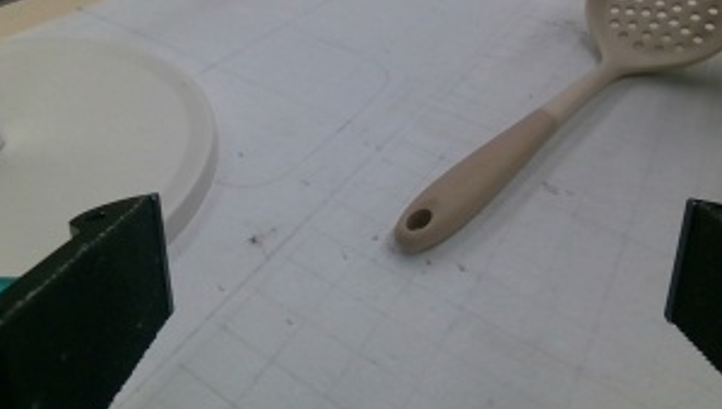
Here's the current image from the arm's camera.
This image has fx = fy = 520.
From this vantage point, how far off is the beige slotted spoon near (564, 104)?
29.1 centimetres
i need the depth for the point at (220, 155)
26.6 centimetres
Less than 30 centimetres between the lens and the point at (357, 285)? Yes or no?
yes
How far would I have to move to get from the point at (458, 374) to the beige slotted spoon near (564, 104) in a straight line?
17.5 centimetres
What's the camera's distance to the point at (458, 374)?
18.9 centimetres
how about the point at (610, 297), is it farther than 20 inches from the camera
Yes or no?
no
